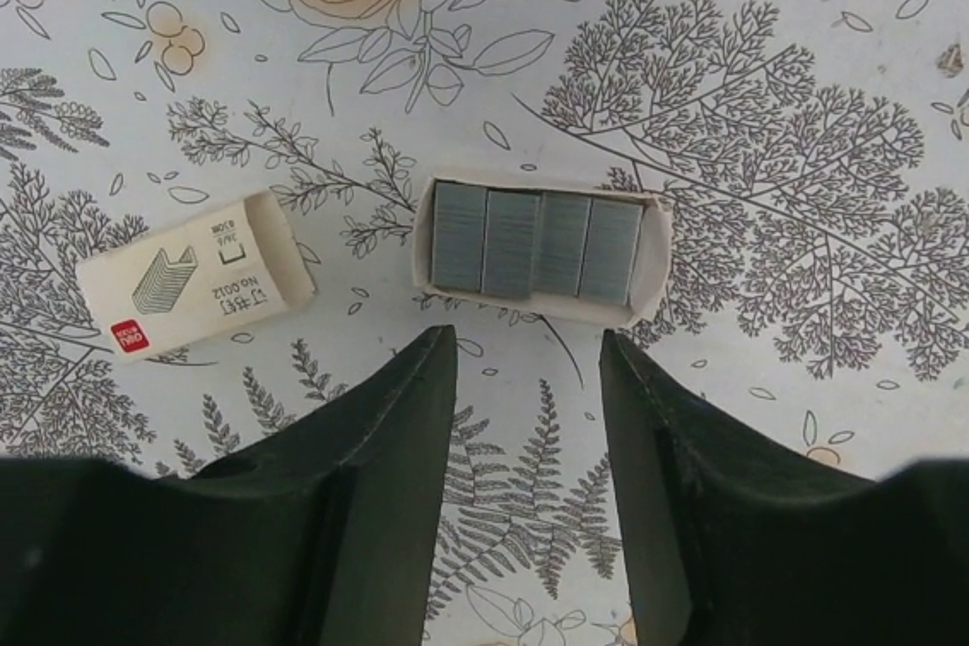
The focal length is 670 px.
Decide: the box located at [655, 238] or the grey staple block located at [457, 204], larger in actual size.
The box.
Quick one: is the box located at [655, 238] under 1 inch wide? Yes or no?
No.
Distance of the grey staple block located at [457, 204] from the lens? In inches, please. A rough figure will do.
6 inches.
